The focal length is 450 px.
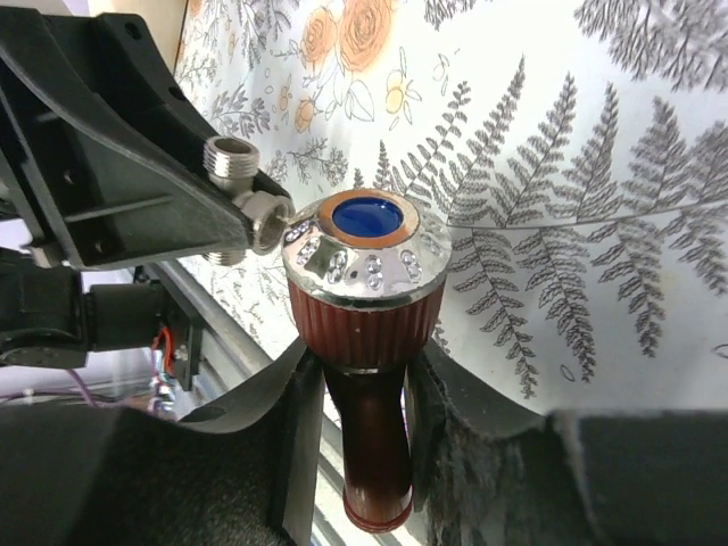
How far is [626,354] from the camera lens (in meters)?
0.112

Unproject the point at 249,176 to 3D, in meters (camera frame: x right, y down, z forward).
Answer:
(-0.046, -0.039, 0.173)

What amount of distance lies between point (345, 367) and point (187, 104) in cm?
16.2

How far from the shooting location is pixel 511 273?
13.8 cm

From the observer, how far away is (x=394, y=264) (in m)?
0.089

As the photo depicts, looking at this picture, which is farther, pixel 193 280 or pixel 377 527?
pixel 193 280

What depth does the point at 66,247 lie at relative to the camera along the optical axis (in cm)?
18.6

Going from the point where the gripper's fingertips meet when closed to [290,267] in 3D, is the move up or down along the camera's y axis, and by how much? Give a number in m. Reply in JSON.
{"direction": "up", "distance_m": 0.021}

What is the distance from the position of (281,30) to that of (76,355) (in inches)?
12.05

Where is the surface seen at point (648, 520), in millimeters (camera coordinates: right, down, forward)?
(19, 16, 29)

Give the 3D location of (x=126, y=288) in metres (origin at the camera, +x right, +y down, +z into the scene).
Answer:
(-0.222, 0.009, 0.407)

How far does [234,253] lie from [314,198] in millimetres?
61

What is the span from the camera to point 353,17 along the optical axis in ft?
0.657

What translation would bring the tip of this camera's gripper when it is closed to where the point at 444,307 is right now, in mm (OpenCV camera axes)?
(28, -8, 10)

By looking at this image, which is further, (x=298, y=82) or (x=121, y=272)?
(x=121, y=272)

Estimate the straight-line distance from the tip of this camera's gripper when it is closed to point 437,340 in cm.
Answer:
2.9

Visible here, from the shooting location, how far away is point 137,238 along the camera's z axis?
188 mm

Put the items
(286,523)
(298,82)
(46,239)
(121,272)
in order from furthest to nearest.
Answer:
(121,272)
(298,82)
(46,239)
(286,523)

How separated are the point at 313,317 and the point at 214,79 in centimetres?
31.1

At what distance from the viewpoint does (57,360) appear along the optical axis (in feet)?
1.192

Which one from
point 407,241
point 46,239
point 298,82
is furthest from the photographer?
point 298,82

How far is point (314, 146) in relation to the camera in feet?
0.745

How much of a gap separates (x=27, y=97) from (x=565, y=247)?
197mm

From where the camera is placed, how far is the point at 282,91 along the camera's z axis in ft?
0.830

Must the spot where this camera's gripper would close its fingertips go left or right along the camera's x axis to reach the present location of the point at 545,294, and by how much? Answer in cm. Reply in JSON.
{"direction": "right", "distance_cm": 5.2}

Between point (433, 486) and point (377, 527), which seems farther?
point (377, 527)

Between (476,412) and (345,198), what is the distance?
54 millimetres
